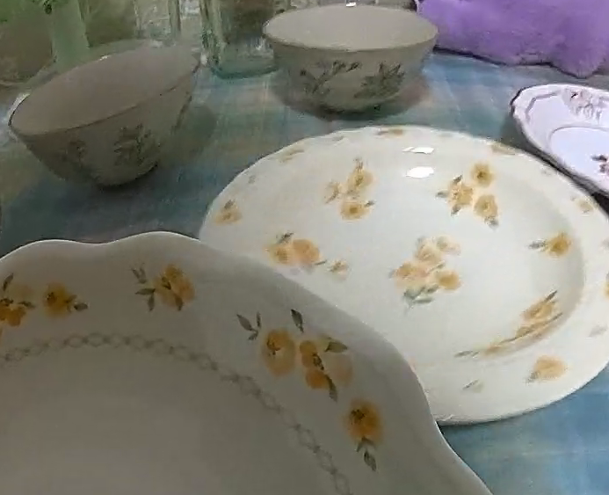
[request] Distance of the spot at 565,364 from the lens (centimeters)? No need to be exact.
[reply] About 19 centimeters from the camera.
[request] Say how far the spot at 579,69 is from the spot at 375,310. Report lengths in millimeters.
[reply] approx 412 millimeters
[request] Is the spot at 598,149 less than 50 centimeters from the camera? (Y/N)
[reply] Y
